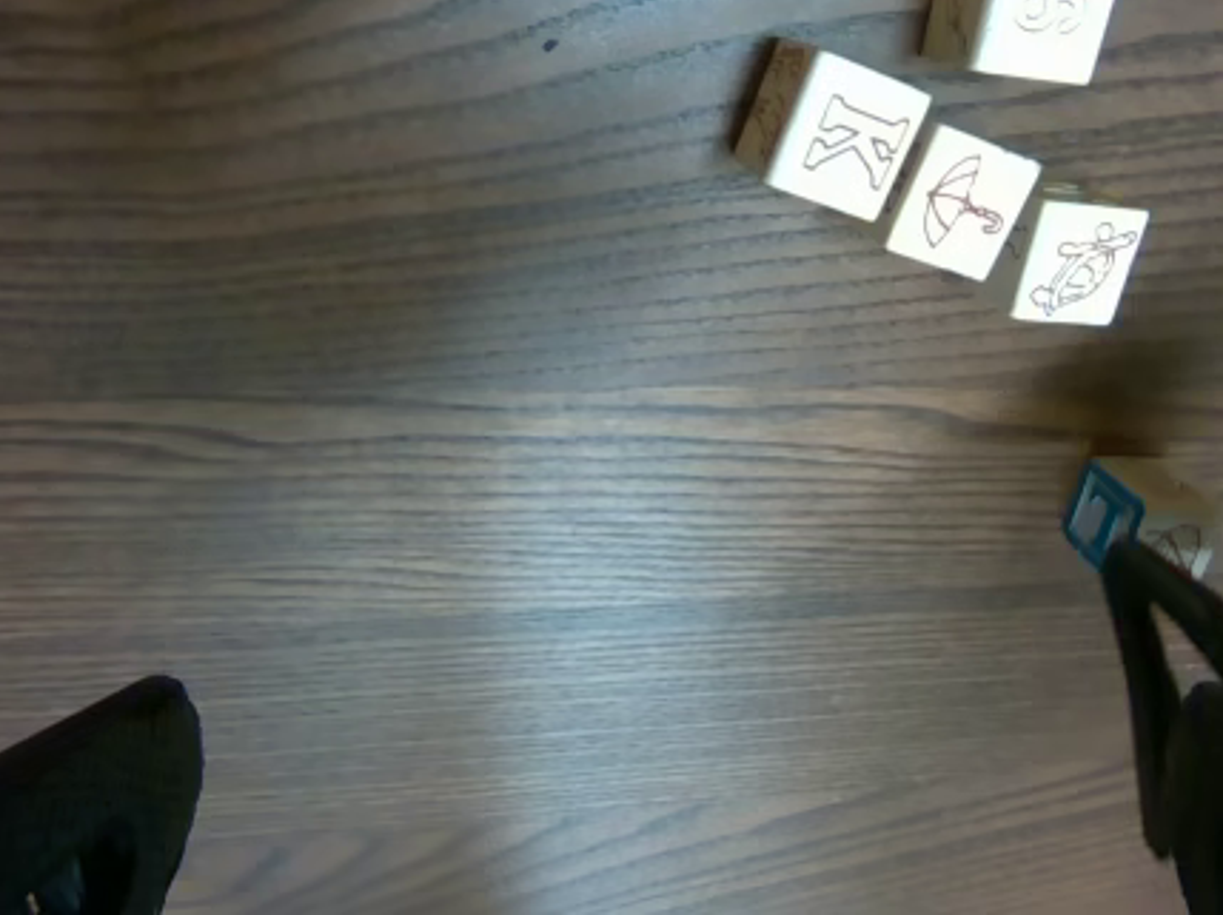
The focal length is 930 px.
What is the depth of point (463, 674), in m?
0.282
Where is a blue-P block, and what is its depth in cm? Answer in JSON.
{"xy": [1107, 505], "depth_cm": 28.0}
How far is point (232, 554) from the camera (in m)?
0.249
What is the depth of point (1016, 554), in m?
0.306
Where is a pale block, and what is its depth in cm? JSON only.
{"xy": [828, 135], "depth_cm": 20.0}
